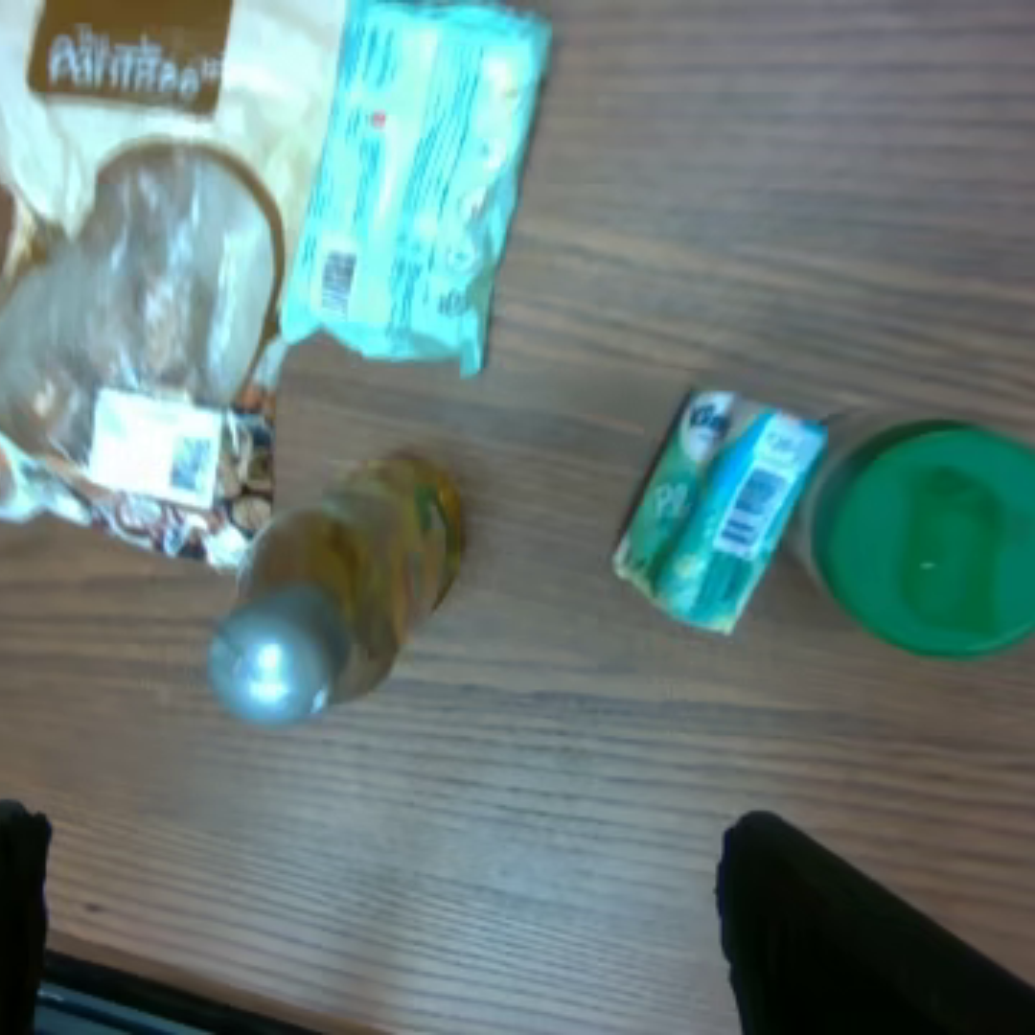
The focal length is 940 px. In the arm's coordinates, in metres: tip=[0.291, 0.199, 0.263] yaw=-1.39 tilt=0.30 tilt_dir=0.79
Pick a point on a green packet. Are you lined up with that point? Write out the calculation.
Green packet: at (743, 449)
Spot straight below the gripper: (535, 475)
Gap right in the picture ≈ 0.067 m
Gap up in the picture ≈ 0.018 m
Picture right, in the arm's axes = (cos(yaw), sin(yaw)) = (cos(-1.39), sin(-1.39)) = (0.180, -0.984)
Picture up, in the arm's axes = (-sin(yaw), cos(yaw)) = (0.984, 0.180)
Move = gap right × picture right + gap up × picture up = 0.067 × (0.180, -0.984) + 0.018 × (0.984, 0.180) = (0.030, -0.063) m
Target = tip + move = (0.291, 0.199) + (0.030, -0.063) = (0.321, 0.136) m
Distance to move = √(0.030² + (-0.063)²) = 0.070 m
Lined up (within 0.02 m)? 0.070 ≥ 0.02, so no
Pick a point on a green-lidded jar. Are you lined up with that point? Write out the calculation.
Green-lidded jar: at (941, 518)
Spot straight below the gripper: (535, 475)
Gap right in the picture ≈ 0.115 m
Gap up in the picture ≈ 0.004 m
Picture right, in the arm's axes = (cos(yaw), sin(yaw)) = (cos(-1.39), sin(-1.39)) = (0.180, -0.984)
Picture up, in the arm's axes = (-sin(yaw), cos(yaw)) = (0.984, 0.180)
Move = gap right × picture right + gap up × picture up = 0.115 × (0.180, -0.984) + 0.004 × (0.984, 0.180) = (0.025, -0.112) m
Target = tip + move = (0.291, 0.199) + (0.025, -0.112) = (0.316, 0.087) m
Distance to move = √(0.025² + (-0.112)²) = 0.115 m
Lined up (within 0.02 m)? 0.115 ≥ 0.02, so no
